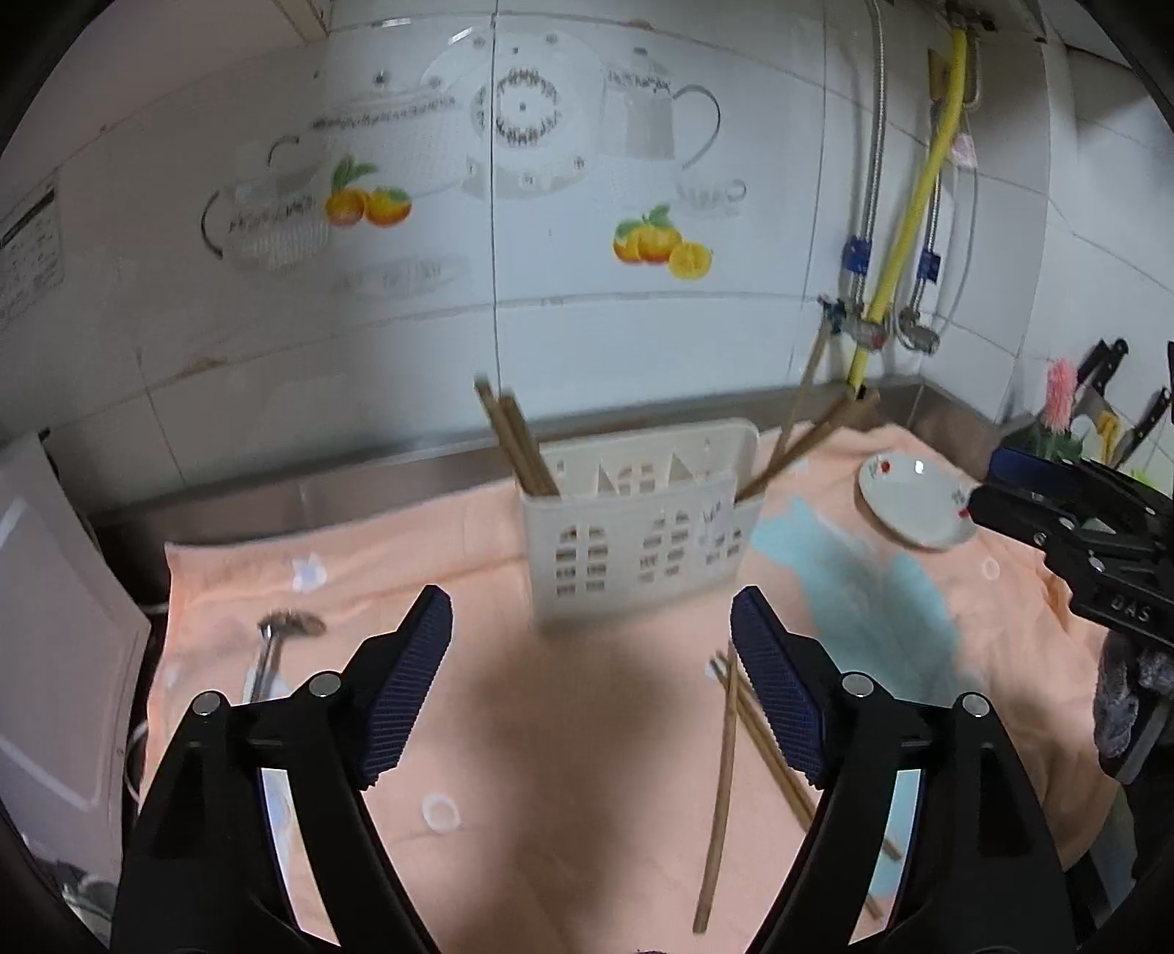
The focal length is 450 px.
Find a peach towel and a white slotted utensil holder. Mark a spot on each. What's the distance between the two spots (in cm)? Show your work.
Peach towel: pixel (513, 734), depth ≈ 28.1 cm
White slotted utensil holder: pixel (638, 528), depth ≈ 30.6 cm
Offset across the image ≈ 17.2 cm
Depth offset = 30.6 - 28.1 = 2.5 cm
Total distance = √(offset across the image² + depth offset²) = √(17.2² + 2.5²) = 17.4 cm
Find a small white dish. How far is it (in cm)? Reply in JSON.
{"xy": [916, 505], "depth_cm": 48.3}
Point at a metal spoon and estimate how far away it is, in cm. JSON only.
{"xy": [265, 653], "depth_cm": 28.5}
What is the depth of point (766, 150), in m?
0.324
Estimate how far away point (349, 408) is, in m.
0.342
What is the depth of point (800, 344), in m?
0.473
